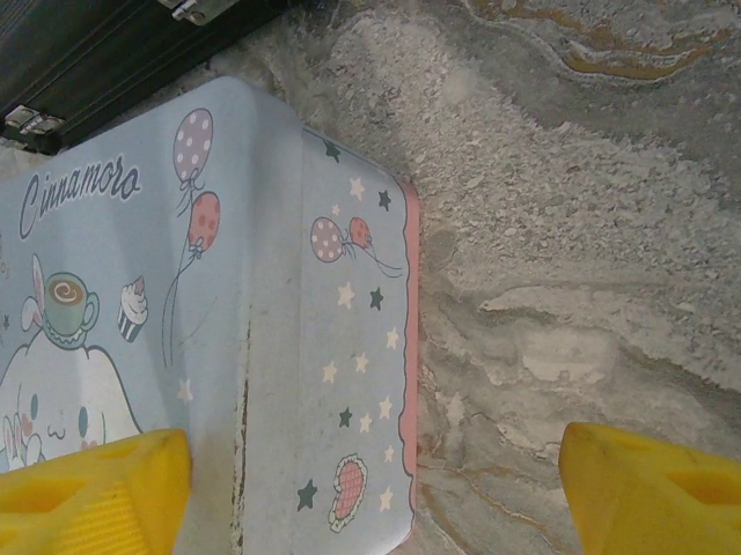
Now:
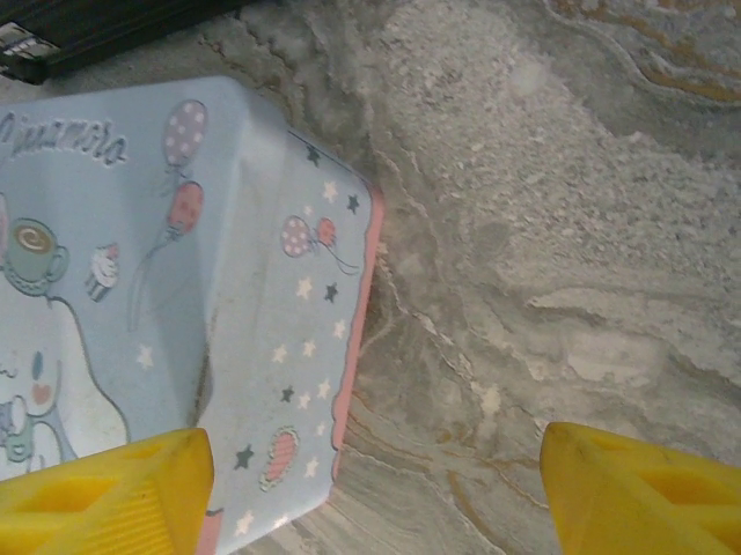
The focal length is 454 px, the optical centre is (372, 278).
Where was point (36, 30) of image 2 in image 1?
[42, 108]
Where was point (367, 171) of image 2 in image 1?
hidden
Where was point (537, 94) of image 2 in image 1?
[469, 98]
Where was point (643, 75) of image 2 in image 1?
[565, 65]
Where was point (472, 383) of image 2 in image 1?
[437, 393]
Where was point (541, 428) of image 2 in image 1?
[504, 434]
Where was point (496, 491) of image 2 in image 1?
[468, 502]
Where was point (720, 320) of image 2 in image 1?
[667, 305]
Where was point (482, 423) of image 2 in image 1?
[449, 433]
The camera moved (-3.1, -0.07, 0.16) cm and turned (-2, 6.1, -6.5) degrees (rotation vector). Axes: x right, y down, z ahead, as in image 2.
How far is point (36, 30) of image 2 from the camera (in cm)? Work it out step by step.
Same point in image 1: (42, 108)
Lens distortion: small
Corrected for the turn = (42, 108) rotated by (2, -6.1, 6.5) degrees = (-19, 30)
Shift in x = -19 − 36 = -55 px
Pixels from centre = -19 − 372 = -391 px
Depth = (focal length × move right − pixels from centre × move ahead) ÷ shift = (454 × (-3.1) − (-391) × 0.16) ÷ (-55) = (-1407.4 − (-62.56)) ÷ (-55) = -1344.84 ÷ (-55) = 24.5 cm
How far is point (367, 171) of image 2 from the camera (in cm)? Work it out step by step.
Same point in image 1: hidden, so can't triangulate
Estimated depth ≈ 17.4 cm
